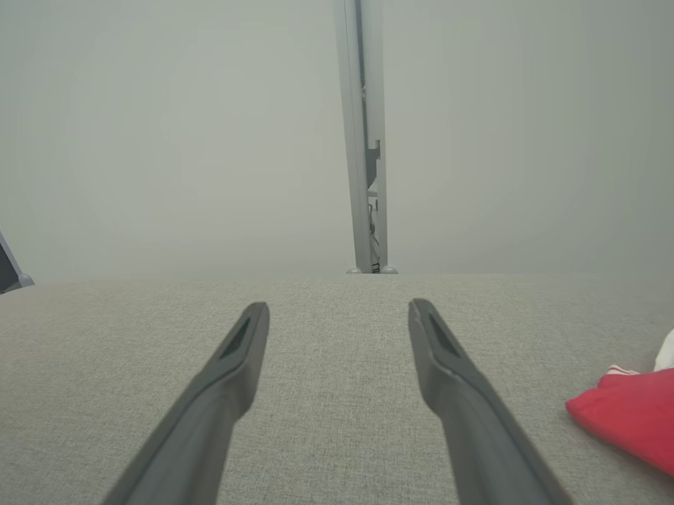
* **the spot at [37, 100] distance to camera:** 74.0 cm.
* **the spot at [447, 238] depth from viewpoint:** 70.7 cm.
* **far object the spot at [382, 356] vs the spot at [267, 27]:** The spot at [267, 27].
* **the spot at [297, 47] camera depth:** 62.5 cm.
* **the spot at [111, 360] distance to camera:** 31.0 cm.
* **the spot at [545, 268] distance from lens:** 68.8 cm.
